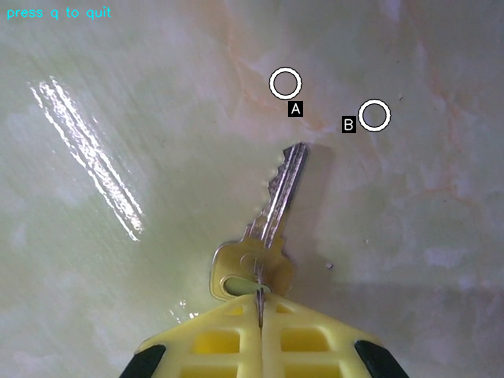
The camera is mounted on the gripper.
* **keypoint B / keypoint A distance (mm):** 27
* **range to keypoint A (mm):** 83
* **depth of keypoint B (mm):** 87
